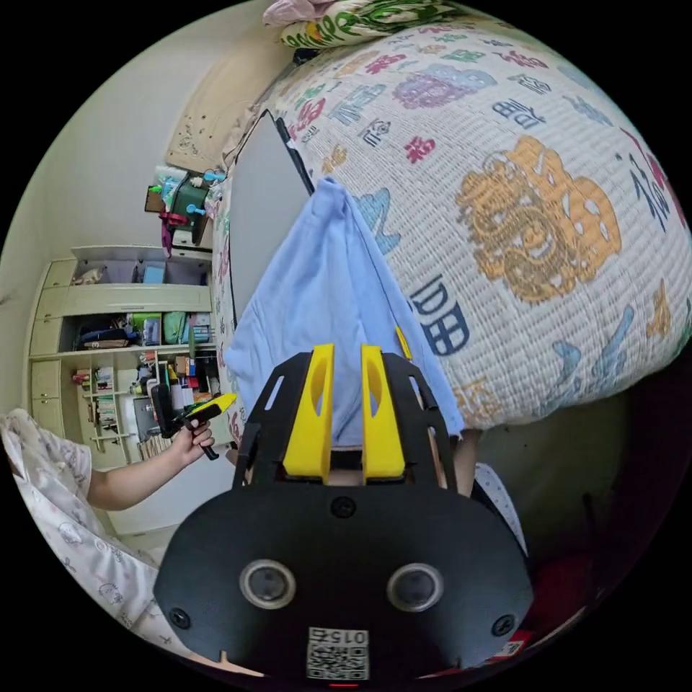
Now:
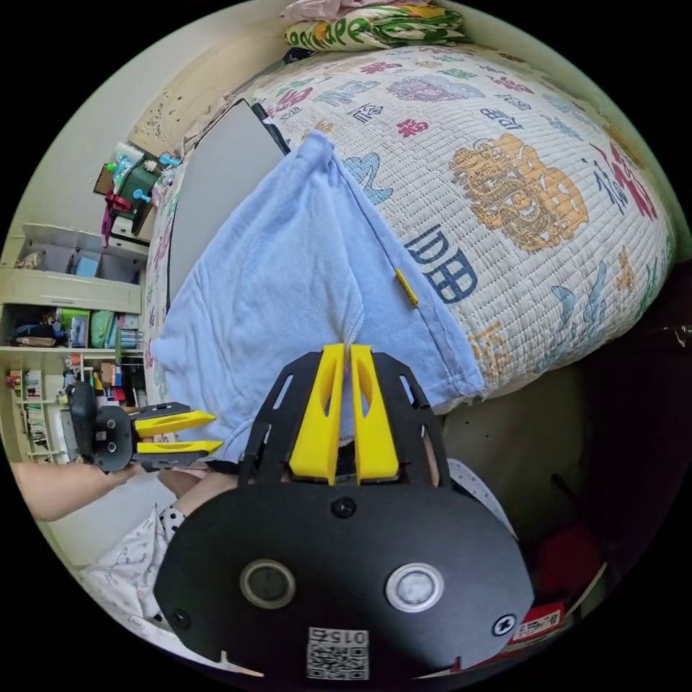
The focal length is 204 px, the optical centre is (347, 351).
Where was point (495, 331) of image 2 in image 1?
[481, 384]
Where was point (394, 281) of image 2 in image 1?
[395, 334]
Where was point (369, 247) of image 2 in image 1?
[378, 301]
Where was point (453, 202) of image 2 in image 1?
[456, 248]
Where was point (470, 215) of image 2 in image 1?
[471, 263]
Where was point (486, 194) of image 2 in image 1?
[491, 234]
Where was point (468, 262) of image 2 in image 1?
[463, 317]
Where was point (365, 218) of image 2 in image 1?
[376, 270]
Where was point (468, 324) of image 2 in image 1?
[455, 376]
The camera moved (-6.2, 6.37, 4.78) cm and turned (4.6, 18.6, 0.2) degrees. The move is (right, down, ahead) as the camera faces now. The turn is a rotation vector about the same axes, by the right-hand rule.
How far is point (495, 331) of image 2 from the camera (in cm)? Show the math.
Match in image 1: (481, 384)
Lens distortion: too large to triangulate
Depth ≈ 15.2 cm
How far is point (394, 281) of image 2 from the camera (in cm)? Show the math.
Match in image 1: (395, 334)
Lens distortion: small
Without the rotation = (395, 334) rotated by (-4.6, -18.6, -0.2) degrees = (328, 351)
Parallax in y = 351 − 281 = 70 px
Pixels from centre = 351 − 351 = 0 px
Depth = (focal length × move down − pixels from centre × move ahead) ÷ parallax = (204 × 6.37 − 0 × 4.78) ÷ 70 = (1299.48 − 0) ÷ 70 = 1299.48 ÷ 70 = 18.6 cm
